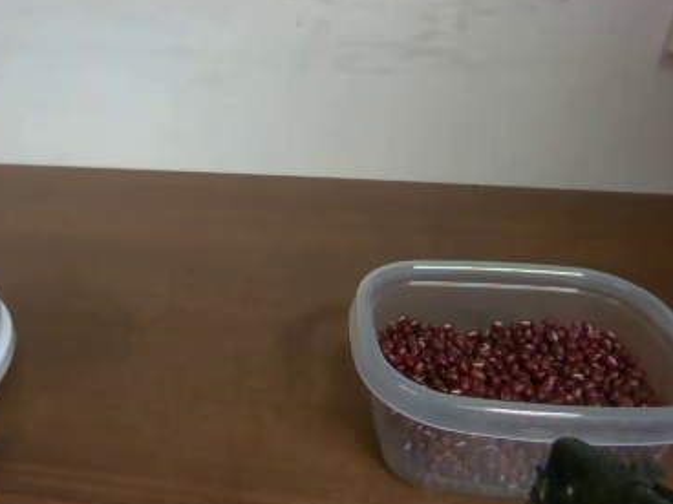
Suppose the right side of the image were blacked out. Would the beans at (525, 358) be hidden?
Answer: yes
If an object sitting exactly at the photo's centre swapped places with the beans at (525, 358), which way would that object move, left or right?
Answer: right
